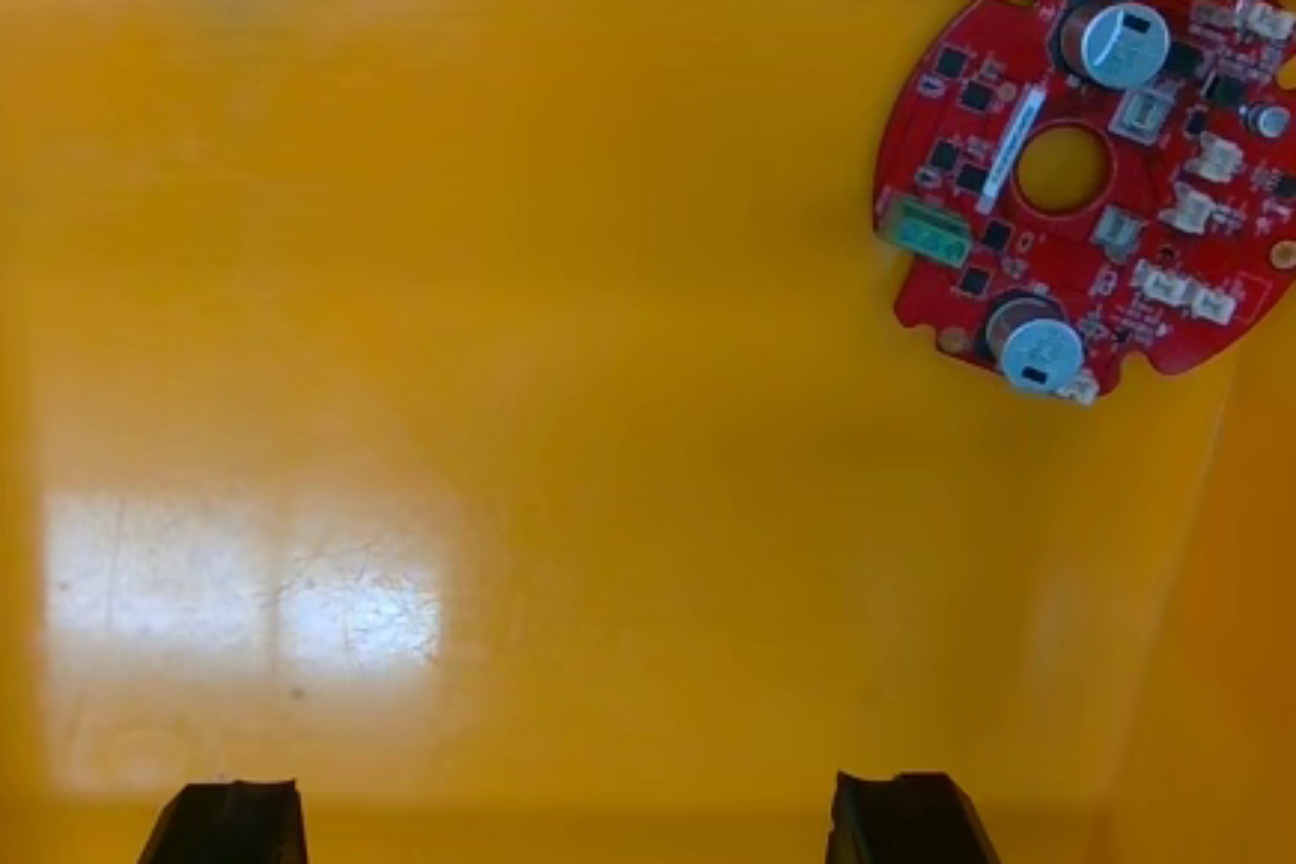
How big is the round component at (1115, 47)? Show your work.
Physical size ≈ 1.6 cm
Edges: (1115, 1), (1115, 87)
Size in pixels = 87 − 1 = 86 px
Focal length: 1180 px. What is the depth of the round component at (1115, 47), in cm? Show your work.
Distance = focal length × physical size / size in pixels = 1180 × 1.6 / 86 = 22.0 cm
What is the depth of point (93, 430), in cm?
25.9
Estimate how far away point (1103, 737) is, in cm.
30.7
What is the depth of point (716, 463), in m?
0.270
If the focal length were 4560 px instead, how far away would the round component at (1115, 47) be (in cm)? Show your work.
Distance = focal length × physical size / size in pixels = 4560 × 1.6 / 86 = 84.8 cm
